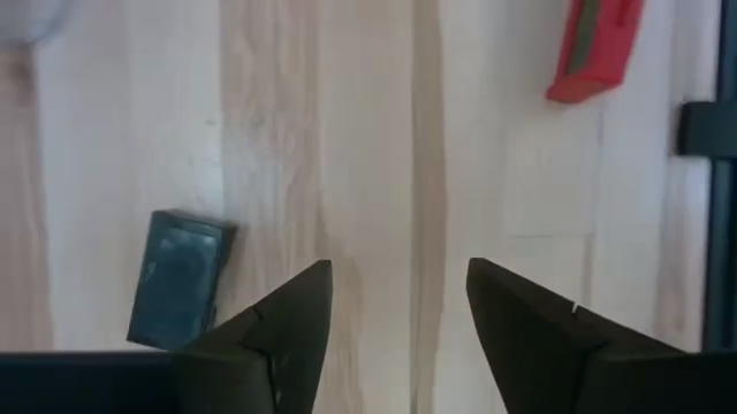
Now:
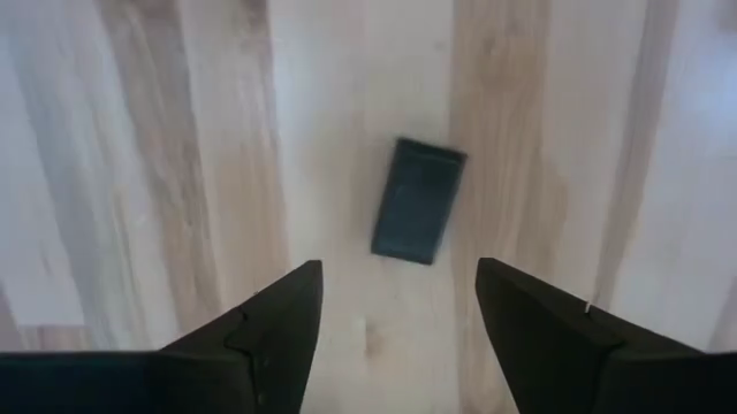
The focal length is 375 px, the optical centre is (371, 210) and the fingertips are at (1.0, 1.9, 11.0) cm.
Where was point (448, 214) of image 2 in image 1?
[216, 292]
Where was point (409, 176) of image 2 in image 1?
[162, 251]
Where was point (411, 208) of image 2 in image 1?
[169, 287]
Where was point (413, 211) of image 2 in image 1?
[171, 290]
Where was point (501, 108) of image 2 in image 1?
[277, 182]
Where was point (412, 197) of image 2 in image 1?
[170, 275]
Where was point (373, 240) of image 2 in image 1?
[131, 325]
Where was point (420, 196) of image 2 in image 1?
[178, 273]
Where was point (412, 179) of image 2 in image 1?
[165, 255]
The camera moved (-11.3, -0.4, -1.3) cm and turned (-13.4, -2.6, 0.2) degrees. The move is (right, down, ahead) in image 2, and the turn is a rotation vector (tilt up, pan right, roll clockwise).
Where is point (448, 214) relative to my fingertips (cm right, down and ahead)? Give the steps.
Same point in image 1: (216, 292)
Lens distortion: small
Without the rotation = (216, 292) rotated by (13.4, 2.6, -0.2) degrees = (239, 203)
Shift in x = 239 - 448 = -209 px
Pixels from centre = 239 - 371 = -132 px
Depth = (focal length × move right - pixels from centre × move ahead) / shift = (375 × (-11.3) - (-132) × (-1.3)) / (-209) = (-4237.5 - 171.6) / (-209) = -4409.1 / (-209) = 21.1 cm
Right of the camera = (x - centre x) × depth / focal length = (448 - 371) × 21.1 / 375 = 4.3 cm
Down from the camera = (y - centre y) × depth / focal length = (214 - 210) × 21.1 / 375 = 0.2 cm
From the fingertips = (right, down, depth) - fingertips = (4.3, 0.2, 21.1) - (1.0, 1.9, 11.0) = (3.3, -1.7, 10.1) cm
Between the fingers? no
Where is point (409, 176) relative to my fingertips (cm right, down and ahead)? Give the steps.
Same point in image 1: (162, 251)
Lens distortion: small
Without the rotation = (162, 251) rotated by (13.4, 2.6, -0.2) degrees = (183, 164)
Shift in x = 183 - 409 = -226 px
Pixels from centre = 183 - 371 = -188 px
Depth = (focal length × move right - pixels from centre × move ahead) / shift = (375 × (-11.3) - (-188) × (-1.3)) / (-226) = (-4237.5 - 244.4) / (-226) = -4481.9 / (-226) = 19.8 cm
Right of the camera = (x - centre x) × depth / focal length = (409 - 371) × 19.8 / 375 = 2.0 cm
Down from the camera = (y - centre y) × depth / focal length = (176 - 210) × 19.8 / 375 = -1.8 cm
From the fingertips = (right, down, depth) - fingertips = (2.0, -1.8, 19.8) - (1.0, 1.9, 11.0) = (1.0, -3.7, 8.8) cm
Between the fingers? no
